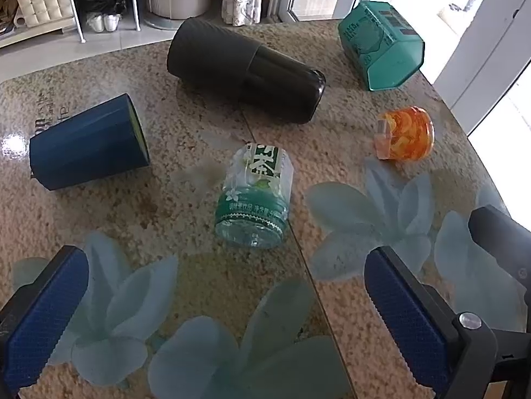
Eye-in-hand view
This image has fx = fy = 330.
To separate the orange jar from the black tumbler by inserting the gripper between them, on which side of the orange jar does it enter in the image, right or left? left
If the orange jar slid steadily leftward across the picture while the black tumbler stayed put, would their side-to-side gap shrink at first? yes
Plotting raw top-origin pixel (x, y) centers on a standard y-up chart, which point sits nearer the chart's bottom, the black tumbler or the dark blue cup? the black tumbler
Turning the image 90 degrees clockwise, in which half would the dark blue cup land, top or bottom? top
If the camera pans steadily, which direction, left or right, keeps the dark blue cup in view the longest? left
